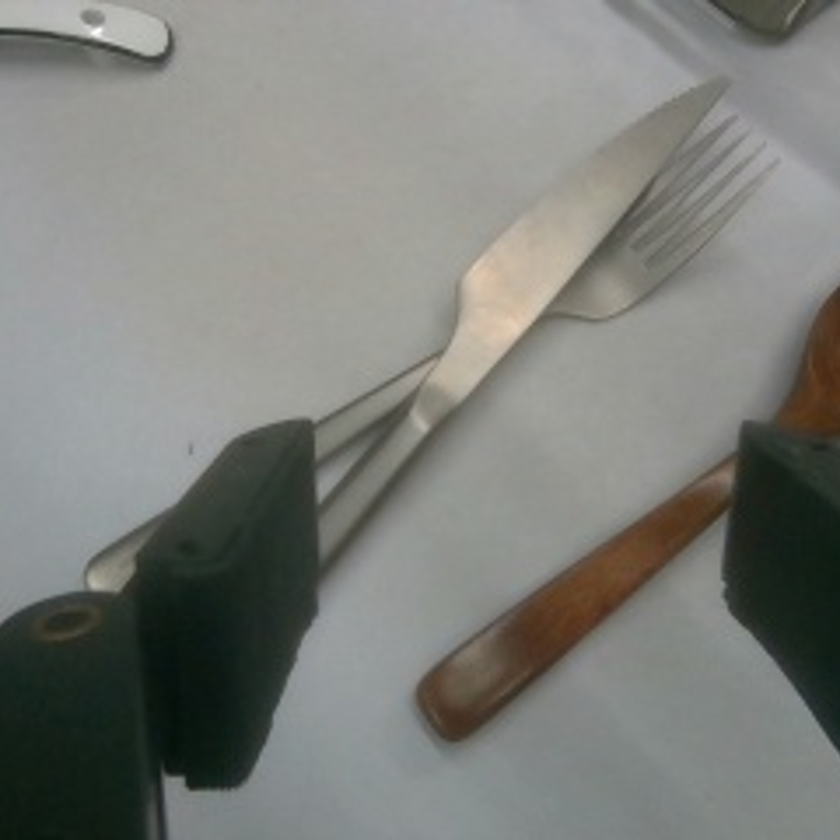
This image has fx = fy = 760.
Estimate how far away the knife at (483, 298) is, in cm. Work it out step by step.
Actual size ≈ 1.9 cm
Edges: (463, 281), (522, 331)
Size in the image = √((522 − 463)² + (331 − 281)²) = 77 px
Distance from the camera = focal length × actual size ÷ size in the image = 760 × 1.9 ÷ 77 = 18.8 cm
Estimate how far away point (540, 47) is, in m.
0.228
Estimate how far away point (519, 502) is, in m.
0.182
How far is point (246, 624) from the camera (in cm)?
7.2
